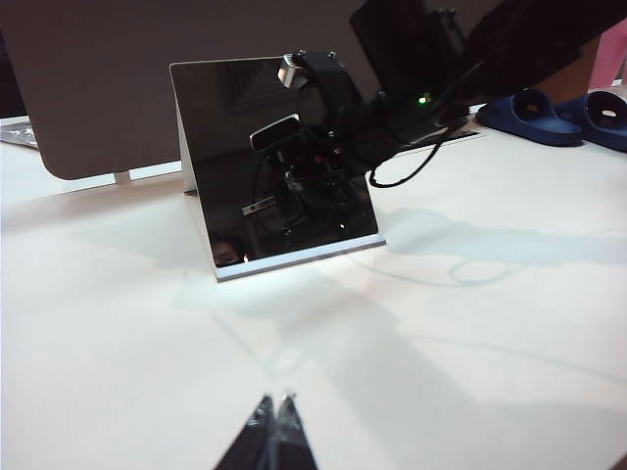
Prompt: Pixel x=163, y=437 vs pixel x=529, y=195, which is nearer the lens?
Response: Pixel x=163, y=437

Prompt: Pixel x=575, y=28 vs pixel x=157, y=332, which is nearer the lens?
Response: Pixel x=575, y=28

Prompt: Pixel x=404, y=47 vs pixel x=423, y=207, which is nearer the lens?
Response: Pixel x=404, y=47

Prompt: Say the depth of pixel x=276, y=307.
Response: About 0.403 metres

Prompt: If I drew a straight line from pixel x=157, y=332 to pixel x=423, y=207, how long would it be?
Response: About 0.372 metres

